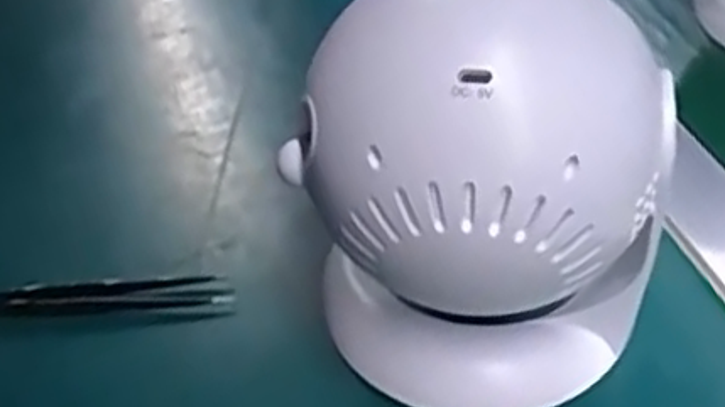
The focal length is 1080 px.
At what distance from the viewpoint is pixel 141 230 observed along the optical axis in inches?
17.45

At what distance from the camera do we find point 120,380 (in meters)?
0.383

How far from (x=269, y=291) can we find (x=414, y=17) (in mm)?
136

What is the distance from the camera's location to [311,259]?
42.4cm

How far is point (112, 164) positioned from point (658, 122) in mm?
243

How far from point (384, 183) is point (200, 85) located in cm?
23.6

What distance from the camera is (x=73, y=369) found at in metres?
0.389

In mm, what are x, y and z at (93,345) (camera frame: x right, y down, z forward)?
(-99, 52, 397)

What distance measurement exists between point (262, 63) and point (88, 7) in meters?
0.148

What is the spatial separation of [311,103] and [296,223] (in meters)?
0.111

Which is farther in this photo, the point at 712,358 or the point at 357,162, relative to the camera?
the point at 712,358

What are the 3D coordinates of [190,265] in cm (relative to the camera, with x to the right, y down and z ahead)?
(-6.8, 2.5, 42.6)

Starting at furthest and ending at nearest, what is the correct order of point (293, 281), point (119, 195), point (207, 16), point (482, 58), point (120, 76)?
point (207, 16), point (120, 76), point (119, 195), point (293, 281), point (482, 58)

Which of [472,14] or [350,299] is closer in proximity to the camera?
[472,14]

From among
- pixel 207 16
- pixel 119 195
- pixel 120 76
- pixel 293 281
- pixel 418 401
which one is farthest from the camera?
pixel 207 16

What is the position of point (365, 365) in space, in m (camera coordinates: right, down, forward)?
(0.001, 0.057, 0.380)

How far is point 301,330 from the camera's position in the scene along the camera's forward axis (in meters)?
0.396

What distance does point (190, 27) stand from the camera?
1.909 feet

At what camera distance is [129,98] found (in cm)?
51.7

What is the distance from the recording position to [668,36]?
570mm

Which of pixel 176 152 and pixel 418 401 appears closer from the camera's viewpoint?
pixel 418 401

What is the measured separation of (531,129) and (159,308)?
17.2 cm

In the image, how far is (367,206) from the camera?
32.2 centimetres
